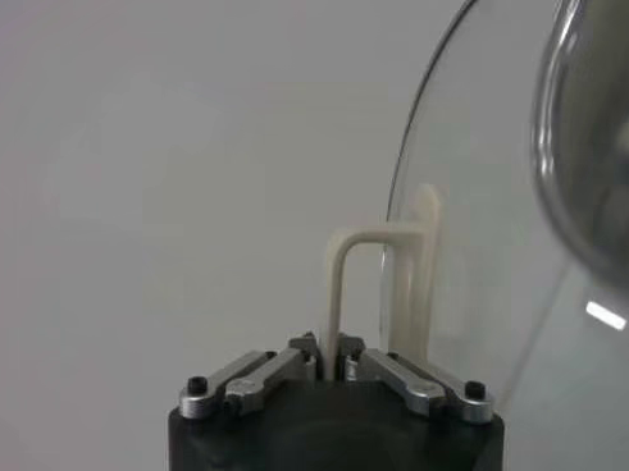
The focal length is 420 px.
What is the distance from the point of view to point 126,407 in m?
0.59

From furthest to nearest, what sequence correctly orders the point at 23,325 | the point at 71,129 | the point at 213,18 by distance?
the point at 23,325 → the point at 71,129 → the point at 213,18

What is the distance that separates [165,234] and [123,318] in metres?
0.14

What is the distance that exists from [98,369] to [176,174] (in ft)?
1.00

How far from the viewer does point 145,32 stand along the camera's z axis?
436mm

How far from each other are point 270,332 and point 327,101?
0.975ft

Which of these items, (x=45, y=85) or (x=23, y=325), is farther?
(x=23, y=325)

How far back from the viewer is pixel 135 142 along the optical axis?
1.555ft

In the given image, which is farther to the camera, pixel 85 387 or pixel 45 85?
pixel 85 387

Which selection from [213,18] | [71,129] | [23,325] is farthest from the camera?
[23,325]

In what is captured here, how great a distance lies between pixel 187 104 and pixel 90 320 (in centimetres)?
31.5

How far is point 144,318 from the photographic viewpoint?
54.8cm

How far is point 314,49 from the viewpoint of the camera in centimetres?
44.0

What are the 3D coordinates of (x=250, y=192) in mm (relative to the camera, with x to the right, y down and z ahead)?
(-75, -50, 493)

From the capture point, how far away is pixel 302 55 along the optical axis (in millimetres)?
442

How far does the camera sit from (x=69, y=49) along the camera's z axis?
44.4cm

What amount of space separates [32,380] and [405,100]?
0.62 m

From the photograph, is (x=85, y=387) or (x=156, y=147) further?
(x=85, y=387)

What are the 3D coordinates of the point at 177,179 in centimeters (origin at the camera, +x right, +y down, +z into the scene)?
(-16.0, -6.5, 48.8)

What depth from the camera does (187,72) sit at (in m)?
0.45

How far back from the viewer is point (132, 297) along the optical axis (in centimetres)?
53.8

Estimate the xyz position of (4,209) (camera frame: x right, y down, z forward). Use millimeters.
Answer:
(-377, -32, 502)

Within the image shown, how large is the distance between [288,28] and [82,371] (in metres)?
0.52
